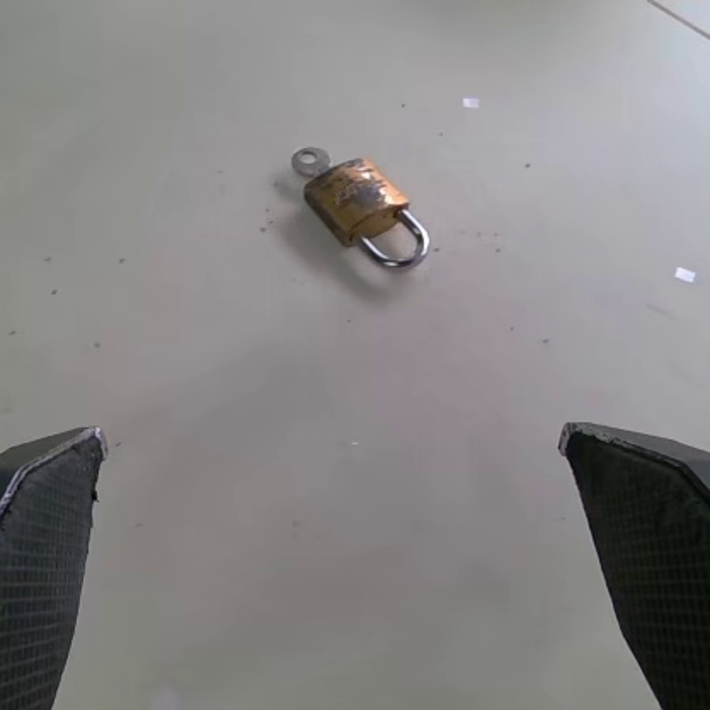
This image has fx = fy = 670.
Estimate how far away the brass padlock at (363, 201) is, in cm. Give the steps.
Physical span ≈ 2.4 cm
Edges: (333, 232), (386, 179)
Apparent span = sqrt((386 - 333)^2 + (232 - 179)^2) = 75 px
Depth = focal length * physical span / apparent span = 670 * 2.4 / 75 = 21.4 cm
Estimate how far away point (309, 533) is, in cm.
15.0
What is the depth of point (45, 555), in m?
0.076
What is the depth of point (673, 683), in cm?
7.3
